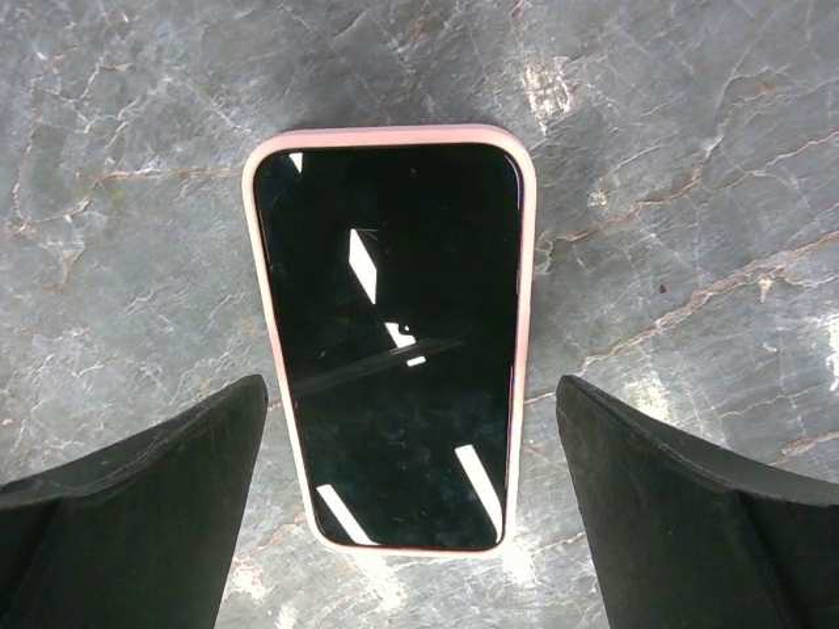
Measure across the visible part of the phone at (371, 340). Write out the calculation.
Actual size ≈ 7.6 cm
Edges: (270, 340), (527, 340)
Size in pixels = 527 - 270 = 257 px
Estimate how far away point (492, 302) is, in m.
0.143
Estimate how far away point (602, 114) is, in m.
0.128
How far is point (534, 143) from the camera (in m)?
0.133
